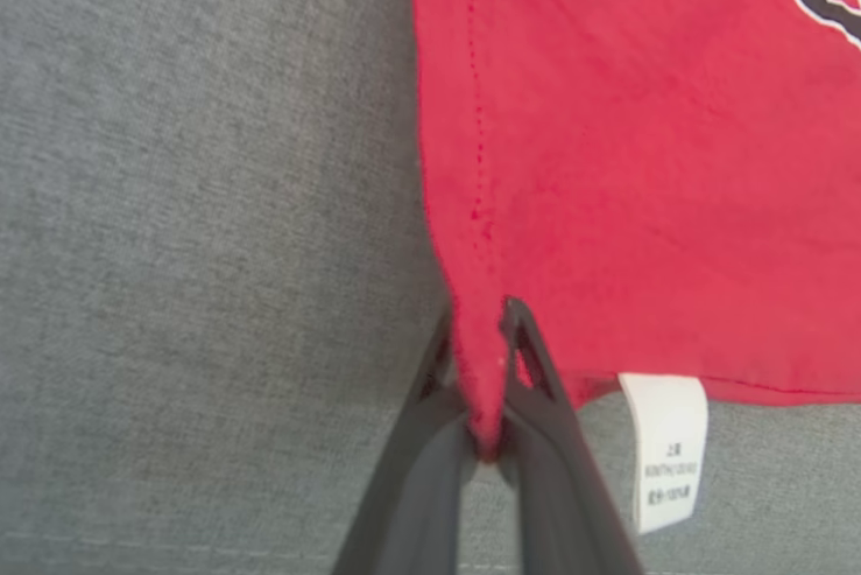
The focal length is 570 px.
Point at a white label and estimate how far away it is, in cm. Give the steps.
Position in the image: (669, 449)
Edge pixels: (661, 376), (677, 521)
Size in pixels = √((677 - 661)² + (521 - 376)²) = 146 px
Real size ≈ 3.2 cm
Depth = focal length × real size / size in pixels = 570 × 3.2 / 146 = 12.5 cm
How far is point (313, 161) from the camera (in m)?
0.12
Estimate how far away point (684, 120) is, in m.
0.17
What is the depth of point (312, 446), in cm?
12.6
